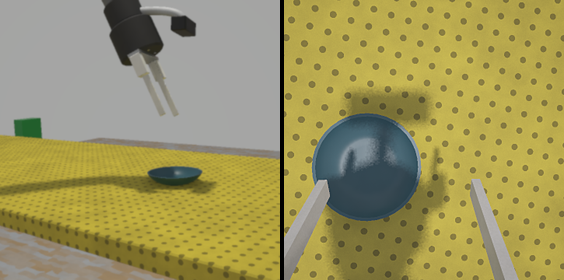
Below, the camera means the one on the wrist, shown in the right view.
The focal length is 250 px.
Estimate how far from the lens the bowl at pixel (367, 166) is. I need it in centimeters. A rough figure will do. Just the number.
25
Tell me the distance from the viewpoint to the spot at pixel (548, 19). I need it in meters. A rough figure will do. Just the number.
0.28
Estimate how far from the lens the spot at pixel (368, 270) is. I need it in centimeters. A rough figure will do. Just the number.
26
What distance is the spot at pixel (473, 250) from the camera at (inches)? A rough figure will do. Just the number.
11
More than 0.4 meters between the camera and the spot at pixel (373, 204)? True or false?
False
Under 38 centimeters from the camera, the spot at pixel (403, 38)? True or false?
True
